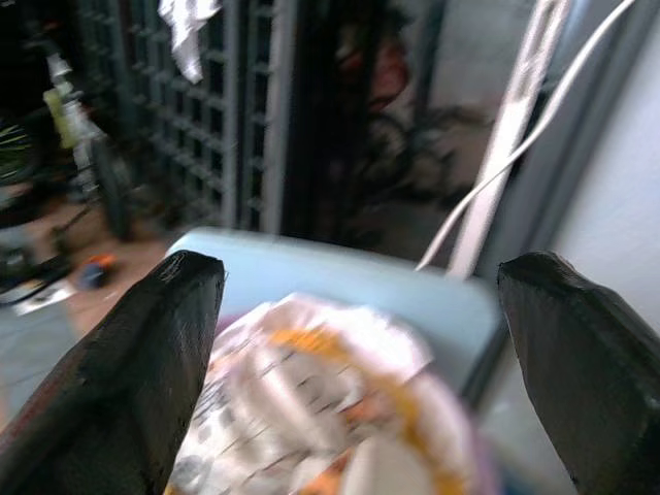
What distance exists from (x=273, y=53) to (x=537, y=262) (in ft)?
3.621

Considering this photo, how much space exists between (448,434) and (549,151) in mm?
478

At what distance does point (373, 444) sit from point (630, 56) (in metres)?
0.611

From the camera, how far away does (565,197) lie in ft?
2.162

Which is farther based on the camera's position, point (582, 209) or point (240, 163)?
point (240, 163)

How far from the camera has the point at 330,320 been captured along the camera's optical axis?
45.3 centimetres

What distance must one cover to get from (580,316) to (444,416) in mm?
337

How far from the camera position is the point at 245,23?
1.106 m

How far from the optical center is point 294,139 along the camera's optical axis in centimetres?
114.3

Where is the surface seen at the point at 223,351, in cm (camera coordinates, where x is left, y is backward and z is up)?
(10.2, -40.4, -10.6)

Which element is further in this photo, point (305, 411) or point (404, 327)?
point (404, 327)

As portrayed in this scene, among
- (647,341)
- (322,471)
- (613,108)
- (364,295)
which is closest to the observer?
(647,341)

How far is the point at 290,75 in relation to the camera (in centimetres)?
105.3

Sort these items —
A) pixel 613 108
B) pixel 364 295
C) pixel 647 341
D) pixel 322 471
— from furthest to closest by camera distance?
pixel 613 108 → pixel 364 295 → pixel 322 471 → pixel 647 341

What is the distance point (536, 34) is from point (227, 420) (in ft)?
2.455

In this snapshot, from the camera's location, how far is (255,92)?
117.2 centimetres

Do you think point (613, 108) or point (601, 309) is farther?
point (613, 108)

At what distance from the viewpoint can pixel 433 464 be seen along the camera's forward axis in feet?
1.155

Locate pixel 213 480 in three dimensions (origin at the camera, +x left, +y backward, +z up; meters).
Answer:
(0.078, -0.282, -0.162)

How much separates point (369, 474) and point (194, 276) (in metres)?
0.249

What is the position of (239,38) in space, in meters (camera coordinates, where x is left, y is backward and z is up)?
(0.239, -1.119, 0.542)

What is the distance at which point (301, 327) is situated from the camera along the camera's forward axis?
0.447 m

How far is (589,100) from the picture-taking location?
0.598 m
